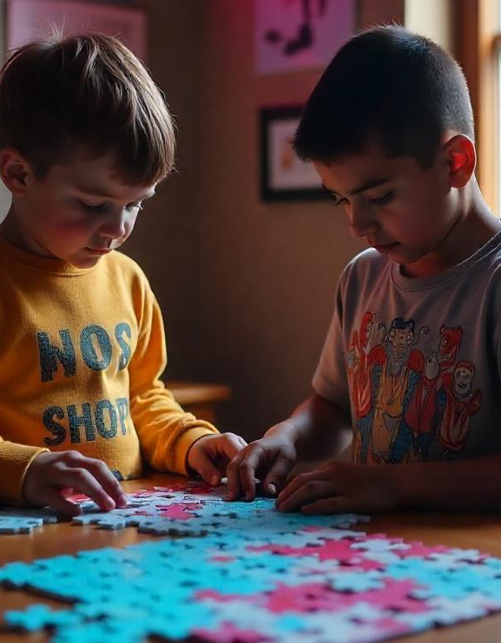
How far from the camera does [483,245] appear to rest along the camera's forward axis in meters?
1.67

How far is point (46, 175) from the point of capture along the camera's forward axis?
1.67 m

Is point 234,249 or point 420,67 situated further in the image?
point 234,249

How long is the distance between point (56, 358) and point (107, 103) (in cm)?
36

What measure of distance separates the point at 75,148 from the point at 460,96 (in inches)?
21.7

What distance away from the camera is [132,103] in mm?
1663

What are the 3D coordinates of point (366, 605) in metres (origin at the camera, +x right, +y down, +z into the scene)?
(0.10, 0.23, 1.00)

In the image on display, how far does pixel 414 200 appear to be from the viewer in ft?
5.29

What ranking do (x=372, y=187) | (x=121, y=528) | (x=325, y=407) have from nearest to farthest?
(x=121, y=528)
(x=372, y=187)
(x=325, y=407)

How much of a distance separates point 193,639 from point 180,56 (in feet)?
10.1

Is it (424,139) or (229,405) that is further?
(229,405)

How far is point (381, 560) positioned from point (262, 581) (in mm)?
144

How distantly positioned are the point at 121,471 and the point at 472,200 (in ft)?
2.06

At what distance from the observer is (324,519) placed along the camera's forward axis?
4.46 ft

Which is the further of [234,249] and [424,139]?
[234,249]

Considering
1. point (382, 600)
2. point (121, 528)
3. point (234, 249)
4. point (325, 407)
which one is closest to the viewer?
point (382, 600)

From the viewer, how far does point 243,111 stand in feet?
12.1

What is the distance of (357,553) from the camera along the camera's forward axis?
1188 millimetres

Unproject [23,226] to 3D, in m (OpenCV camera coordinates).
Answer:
(-0.32, -0.13, 1.72)

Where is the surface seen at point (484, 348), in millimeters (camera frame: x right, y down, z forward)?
(305, 35, 1582)

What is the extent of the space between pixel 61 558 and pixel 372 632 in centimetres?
37

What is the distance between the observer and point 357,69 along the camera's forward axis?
1644mm

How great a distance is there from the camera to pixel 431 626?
3.15ft
